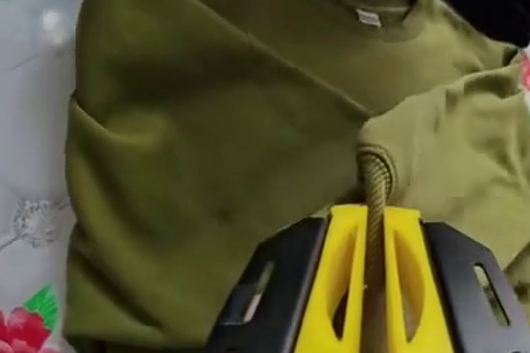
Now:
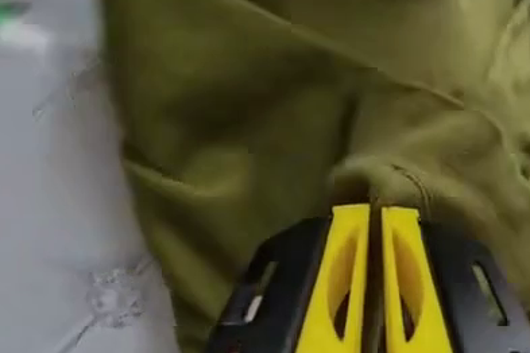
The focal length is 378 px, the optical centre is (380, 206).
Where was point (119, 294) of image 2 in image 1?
[40, 221]
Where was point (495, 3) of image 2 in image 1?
[465, 51]
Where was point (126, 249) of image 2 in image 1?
[55, 187]
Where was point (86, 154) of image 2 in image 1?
[49, 106]
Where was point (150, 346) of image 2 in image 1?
[53, 270]
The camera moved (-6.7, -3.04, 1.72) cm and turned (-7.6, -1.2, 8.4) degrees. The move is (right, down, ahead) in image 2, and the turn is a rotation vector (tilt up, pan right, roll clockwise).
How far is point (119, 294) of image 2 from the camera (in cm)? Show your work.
In image 1: (40, 221)
Lens distortion: too large to triangulate
Estimated depth ≈ 16.7 cm
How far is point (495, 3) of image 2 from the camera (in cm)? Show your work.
In image 1: (465, 51)
Lens distortion: too large to triangulate
Estimated depth ≈ 44.5 cm
